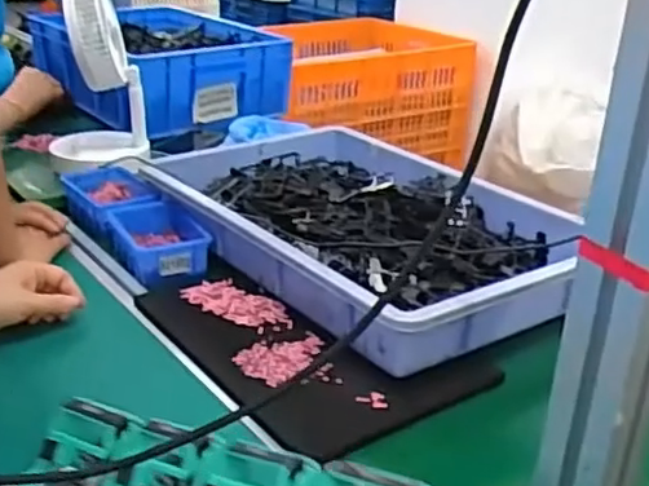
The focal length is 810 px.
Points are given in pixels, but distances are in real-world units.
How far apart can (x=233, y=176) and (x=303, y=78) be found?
71.9 centimetres

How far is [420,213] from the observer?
1010 millimetres

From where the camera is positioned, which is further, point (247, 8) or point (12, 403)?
point (247, 8)

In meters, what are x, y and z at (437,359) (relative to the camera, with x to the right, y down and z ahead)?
(0.112, 0.116, 0.809)

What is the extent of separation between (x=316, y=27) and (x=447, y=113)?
43.3cm

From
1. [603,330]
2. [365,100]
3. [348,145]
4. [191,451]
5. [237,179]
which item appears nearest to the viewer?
[603,330]

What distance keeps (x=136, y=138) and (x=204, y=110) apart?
0.627 feet

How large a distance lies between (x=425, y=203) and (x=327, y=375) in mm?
324

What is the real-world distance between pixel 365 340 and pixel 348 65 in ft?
3.823

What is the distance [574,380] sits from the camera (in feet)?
1.416

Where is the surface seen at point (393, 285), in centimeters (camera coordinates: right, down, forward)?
(7.8, 4.8, 91.8)

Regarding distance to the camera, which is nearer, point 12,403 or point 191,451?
point 191,451

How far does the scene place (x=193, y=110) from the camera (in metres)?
1.438

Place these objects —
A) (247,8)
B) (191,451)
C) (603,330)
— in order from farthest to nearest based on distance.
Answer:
(247,8) → (191,451) → (603,330)

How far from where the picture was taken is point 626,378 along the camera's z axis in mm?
408

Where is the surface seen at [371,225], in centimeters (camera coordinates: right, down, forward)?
(5.6, -2.1, 97.6)

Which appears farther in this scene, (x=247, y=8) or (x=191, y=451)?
(x=247, y=8)

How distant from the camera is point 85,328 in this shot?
2.927ft

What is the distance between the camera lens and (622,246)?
0.389m

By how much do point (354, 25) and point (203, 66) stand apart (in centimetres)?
94.4

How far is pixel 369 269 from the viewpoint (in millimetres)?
922

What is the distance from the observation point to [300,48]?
7.072ft

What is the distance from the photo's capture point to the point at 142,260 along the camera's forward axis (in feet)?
3.178
